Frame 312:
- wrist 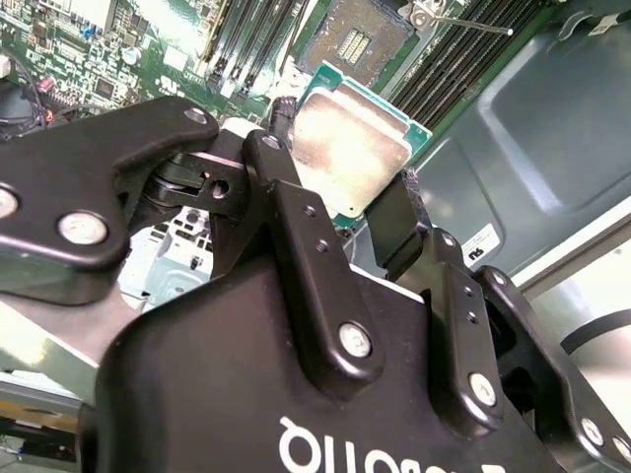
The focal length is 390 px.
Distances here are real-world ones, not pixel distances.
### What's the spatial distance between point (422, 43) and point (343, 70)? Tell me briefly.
About 5.1 cm apart.

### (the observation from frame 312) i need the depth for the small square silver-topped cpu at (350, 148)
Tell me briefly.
14.3 cm.

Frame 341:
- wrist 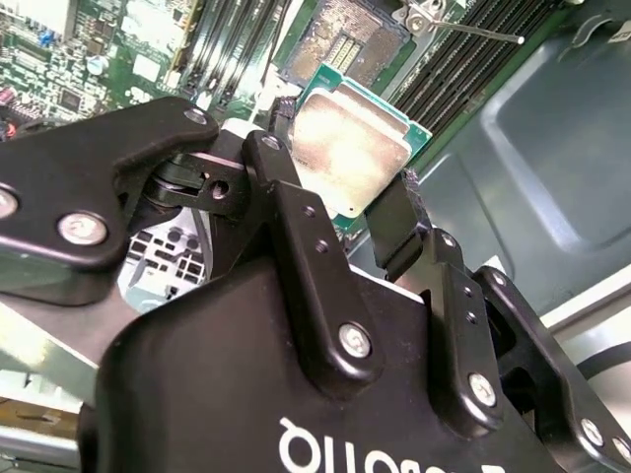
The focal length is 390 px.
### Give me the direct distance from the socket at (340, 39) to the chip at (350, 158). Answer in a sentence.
The distance is about 10.3 cm.

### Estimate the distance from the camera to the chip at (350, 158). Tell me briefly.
14.6 cm, roughly.

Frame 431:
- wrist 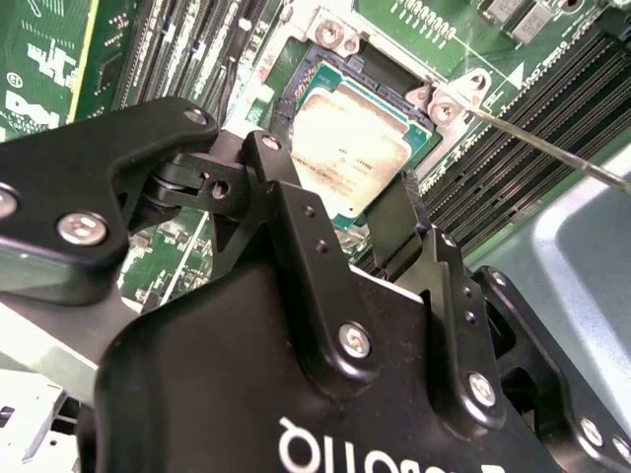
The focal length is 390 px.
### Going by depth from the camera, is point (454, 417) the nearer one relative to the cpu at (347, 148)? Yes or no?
Yes

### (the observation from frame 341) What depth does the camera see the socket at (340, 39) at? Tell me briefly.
Roughly 21.3 cm.

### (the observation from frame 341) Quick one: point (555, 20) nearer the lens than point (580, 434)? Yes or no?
No

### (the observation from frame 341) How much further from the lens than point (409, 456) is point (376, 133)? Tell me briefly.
7.6 cm, approximately.

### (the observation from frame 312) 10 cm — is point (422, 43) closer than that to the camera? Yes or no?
No

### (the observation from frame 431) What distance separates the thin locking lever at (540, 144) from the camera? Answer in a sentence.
It's roughly 10.2 cm from the lens.

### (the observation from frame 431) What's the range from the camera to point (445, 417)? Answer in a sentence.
It's about 7.2 cm away.

